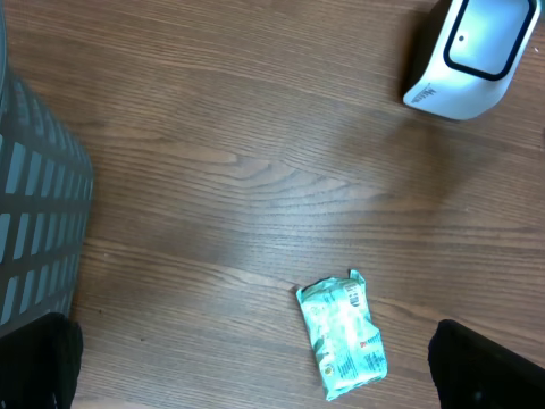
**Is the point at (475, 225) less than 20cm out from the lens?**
no

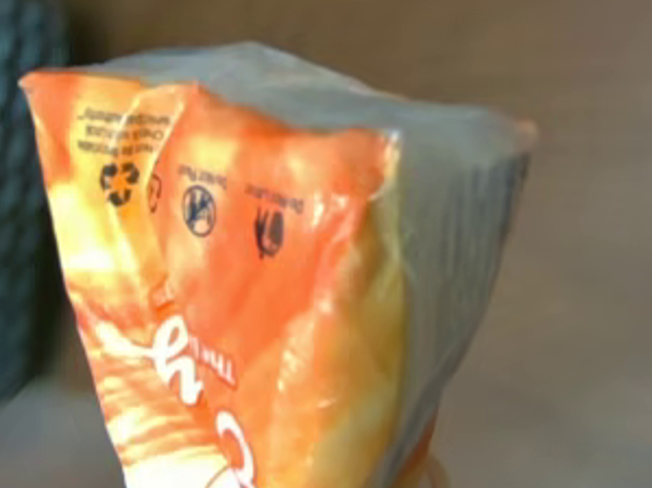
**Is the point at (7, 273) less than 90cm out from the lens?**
yes

